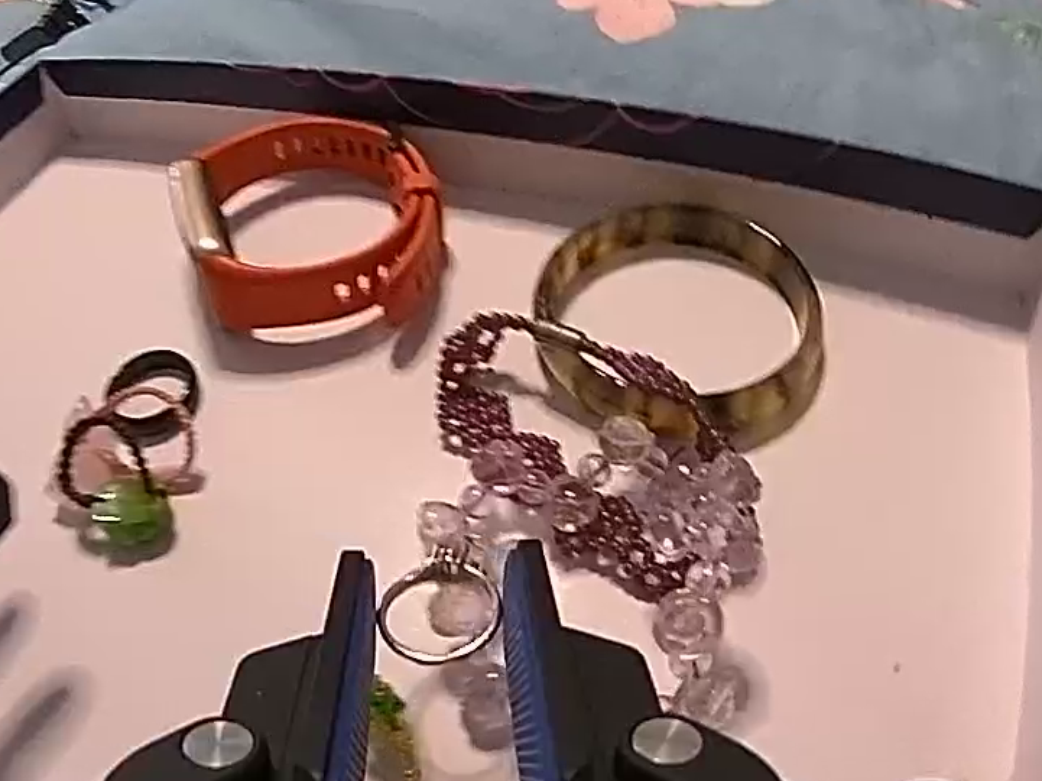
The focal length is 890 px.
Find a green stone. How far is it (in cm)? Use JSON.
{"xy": [135, 517], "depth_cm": 16.3}
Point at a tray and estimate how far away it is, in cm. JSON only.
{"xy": [929, 621], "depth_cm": 13.2}
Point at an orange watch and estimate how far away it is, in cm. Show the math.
Position in the image: (392, 275)
Opposite edges: (179, 229), (441, 214)
Apparent size = √((441 - 179)² + (229 - 214)²) = 262 px
Real size ≈ 5.8 cm
Depth = focal length × real size / apparent size = 890 × 5.8 / 262 = 19.7 cm
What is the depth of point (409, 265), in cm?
18.7
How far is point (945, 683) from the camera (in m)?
0.124
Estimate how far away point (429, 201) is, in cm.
19.7
